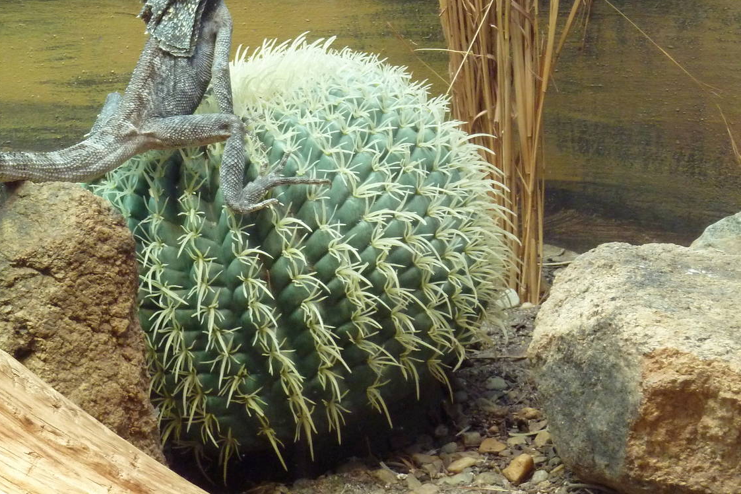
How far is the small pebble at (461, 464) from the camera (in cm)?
223.9
